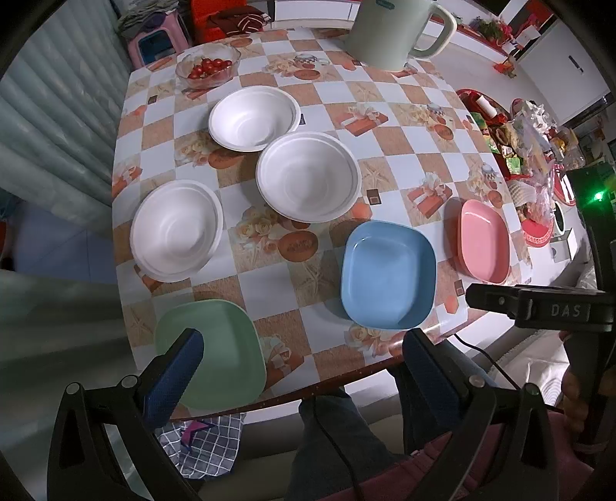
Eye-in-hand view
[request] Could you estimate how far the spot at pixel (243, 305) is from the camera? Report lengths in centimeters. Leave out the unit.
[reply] 29.0
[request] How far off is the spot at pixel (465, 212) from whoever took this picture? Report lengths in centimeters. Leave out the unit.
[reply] 33.5
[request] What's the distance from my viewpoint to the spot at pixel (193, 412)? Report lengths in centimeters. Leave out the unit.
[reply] 25.5
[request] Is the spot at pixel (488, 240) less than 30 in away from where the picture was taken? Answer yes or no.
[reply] Yes.
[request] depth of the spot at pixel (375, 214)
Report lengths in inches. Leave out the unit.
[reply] 12.7
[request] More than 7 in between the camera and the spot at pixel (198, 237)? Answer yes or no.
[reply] Yes.
